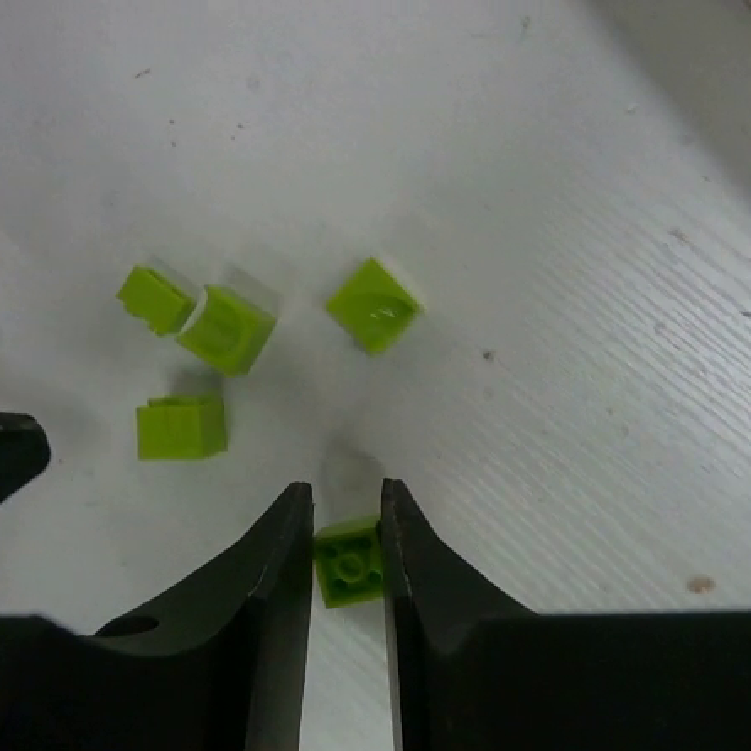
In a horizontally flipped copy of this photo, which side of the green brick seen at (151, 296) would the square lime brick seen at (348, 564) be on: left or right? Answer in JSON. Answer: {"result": "left"}
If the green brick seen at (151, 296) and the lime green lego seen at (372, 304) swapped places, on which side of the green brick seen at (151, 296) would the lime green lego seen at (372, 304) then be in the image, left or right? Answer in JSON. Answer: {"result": "left"}
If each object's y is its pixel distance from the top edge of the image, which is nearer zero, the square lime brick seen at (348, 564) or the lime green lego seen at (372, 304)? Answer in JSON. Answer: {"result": "the lime green lego"}
